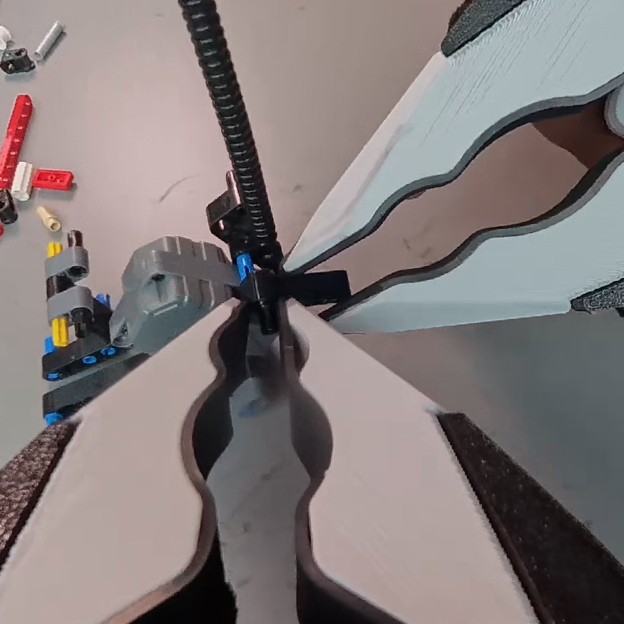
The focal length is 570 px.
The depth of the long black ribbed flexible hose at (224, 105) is 132 mm.
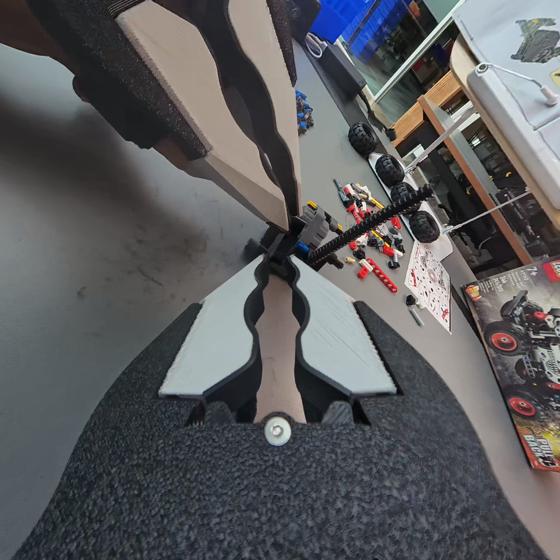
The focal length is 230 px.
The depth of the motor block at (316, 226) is 163 mm.
